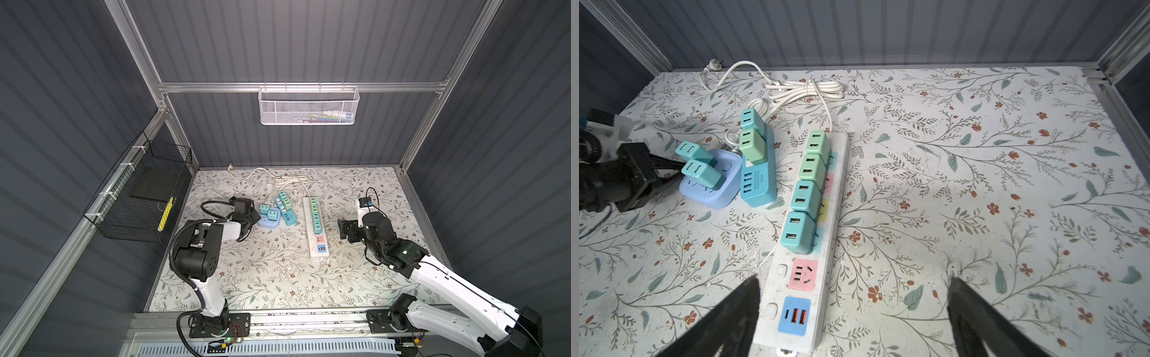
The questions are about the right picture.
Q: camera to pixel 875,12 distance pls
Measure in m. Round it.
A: Around 0.44 m.
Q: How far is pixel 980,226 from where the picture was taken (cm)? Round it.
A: The depth is 29 cm.
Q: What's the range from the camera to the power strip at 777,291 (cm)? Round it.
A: 25 cm, roughly.
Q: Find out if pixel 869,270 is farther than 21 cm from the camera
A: yes
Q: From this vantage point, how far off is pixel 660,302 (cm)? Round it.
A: Its depth is about 29 cm.
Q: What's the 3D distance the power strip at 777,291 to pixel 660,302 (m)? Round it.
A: Best guess: 0.19 m.
